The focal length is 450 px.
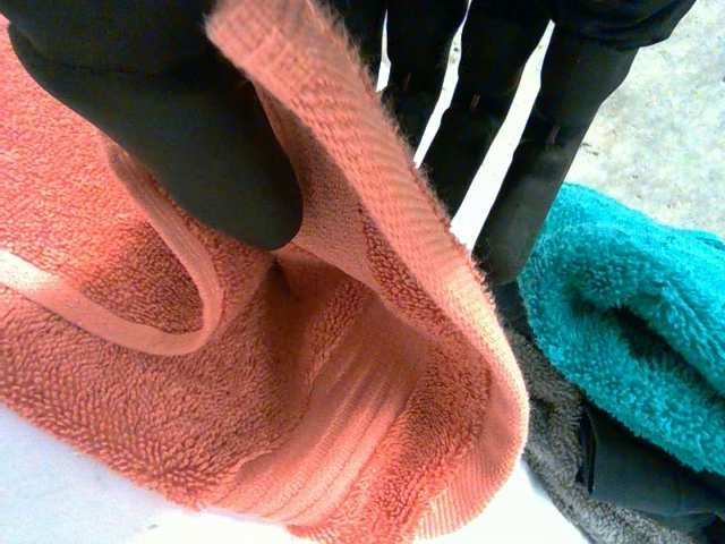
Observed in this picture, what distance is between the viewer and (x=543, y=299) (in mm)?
158

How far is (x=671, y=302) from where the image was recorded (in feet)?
0.440

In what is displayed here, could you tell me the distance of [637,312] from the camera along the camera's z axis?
14.5 cm

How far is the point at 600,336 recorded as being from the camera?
6.11 inches

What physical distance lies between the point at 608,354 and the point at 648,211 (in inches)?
19.88

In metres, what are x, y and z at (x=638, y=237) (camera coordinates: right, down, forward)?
(0.091, -0.010, 0.144)

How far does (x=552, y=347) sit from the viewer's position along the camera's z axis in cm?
15.9

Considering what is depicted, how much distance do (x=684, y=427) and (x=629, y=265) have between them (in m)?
0.057

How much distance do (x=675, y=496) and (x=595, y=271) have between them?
0.108 metres

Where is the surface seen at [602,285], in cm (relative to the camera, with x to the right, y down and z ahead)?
(8.0, 0.5, 14.5)

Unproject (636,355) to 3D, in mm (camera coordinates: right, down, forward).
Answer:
(95, 30, 151)

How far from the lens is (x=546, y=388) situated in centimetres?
21.9

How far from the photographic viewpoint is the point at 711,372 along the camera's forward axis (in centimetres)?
13.3

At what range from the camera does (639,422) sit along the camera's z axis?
152mm

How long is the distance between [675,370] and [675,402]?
11 millimetres

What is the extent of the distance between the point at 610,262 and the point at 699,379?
48mm

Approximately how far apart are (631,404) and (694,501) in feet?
0.219

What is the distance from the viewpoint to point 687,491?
0.578 ft
